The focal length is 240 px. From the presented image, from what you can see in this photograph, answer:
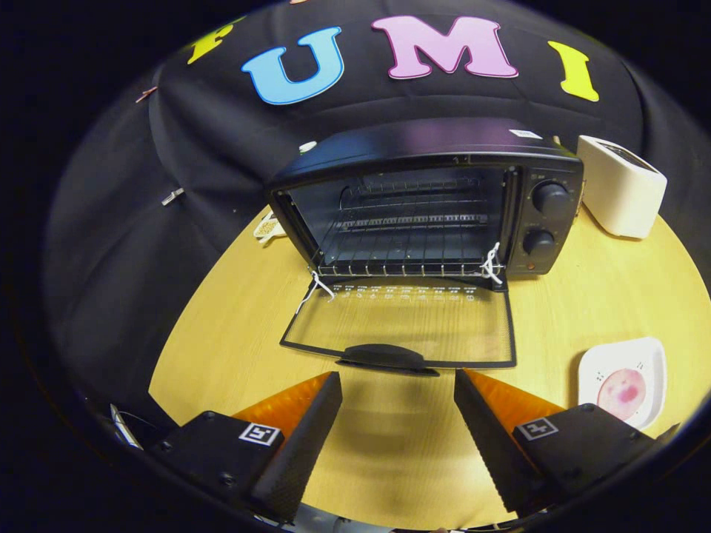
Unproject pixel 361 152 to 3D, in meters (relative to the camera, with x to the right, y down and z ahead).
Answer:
(0.002, -0.141, 0.234)

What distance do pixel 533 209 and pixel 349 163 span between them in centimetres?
18.9

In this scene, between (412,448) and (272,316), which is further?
(272,316)

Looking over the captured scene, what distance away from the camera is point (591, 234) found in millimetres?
273

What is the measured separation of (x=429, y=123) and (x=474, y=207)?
17.0 centimetres

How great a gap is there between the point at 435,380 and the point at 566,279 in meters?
0.24

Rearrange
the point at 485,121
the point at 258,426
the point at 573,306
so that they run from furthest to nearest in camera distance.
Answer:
the point at 485,121 > the point at 573,306 > the point at 258,426

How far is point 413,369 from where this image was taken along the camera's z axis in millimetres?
242

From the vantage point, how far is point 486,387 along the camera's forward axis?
0.10 metres

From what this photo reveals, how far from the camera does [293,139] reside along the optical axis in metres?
0.65

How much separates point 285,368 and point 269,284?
0.660 feet

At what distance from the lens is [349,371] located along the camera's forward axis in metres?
0.27

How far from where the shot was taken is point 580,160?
0.13 meters

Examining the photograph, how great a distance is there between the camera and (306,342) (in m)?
0.32

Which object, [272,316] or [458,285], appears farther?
[272,316]

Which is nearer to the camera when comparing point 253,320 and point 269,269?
point 253,320

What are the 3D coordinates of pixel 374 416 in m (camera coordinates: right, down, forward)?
(0.012, 0.187, 0.217)

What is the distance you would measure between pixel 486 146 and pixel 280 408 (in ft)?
0.89

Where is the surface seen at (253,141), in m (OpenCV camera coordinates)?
(-0.360, -0.472, 0.653)

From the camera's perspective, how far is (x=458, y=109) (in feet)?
1.62

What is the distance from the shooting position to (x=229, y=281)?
52.1 centimetres

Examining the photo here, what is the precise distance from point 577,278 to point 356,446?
0.38 meters

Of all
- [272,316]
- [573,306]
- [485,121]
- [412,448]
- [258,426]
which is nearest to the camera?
[258,426]
